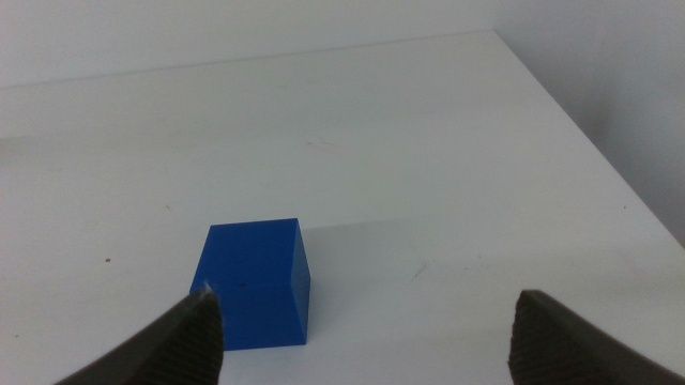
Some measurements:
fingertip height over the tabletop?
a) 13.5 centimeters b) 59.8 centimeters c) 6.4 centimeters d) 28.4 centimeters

a

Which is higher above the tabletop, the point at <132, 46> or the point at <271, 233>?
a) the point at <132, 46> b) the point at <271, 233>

b

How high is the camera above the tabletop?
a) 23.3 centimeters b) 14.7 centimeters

a

